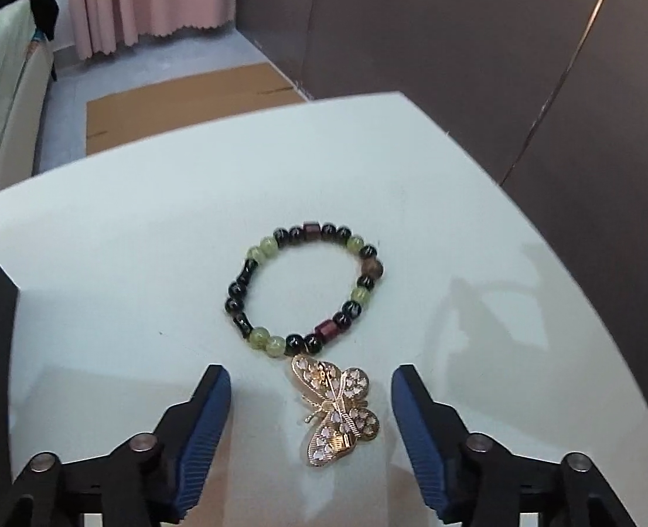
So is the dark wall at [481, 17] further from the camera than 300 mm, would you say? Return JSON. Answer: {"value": true}
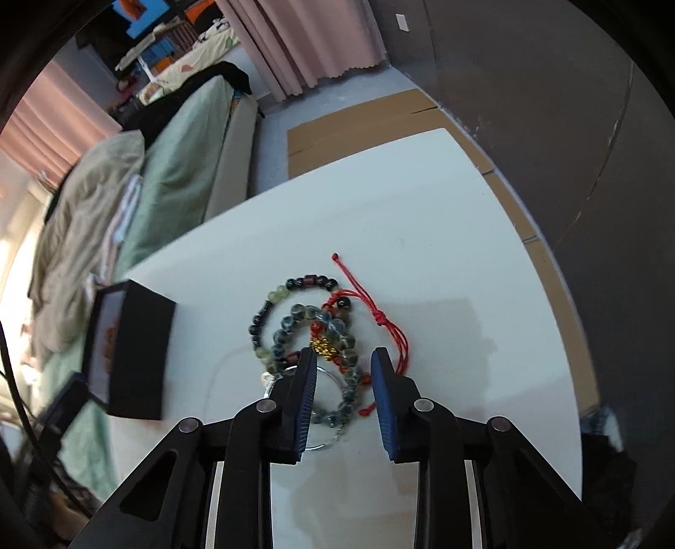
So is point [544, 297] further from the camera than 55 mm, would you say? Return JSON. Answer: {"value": true}
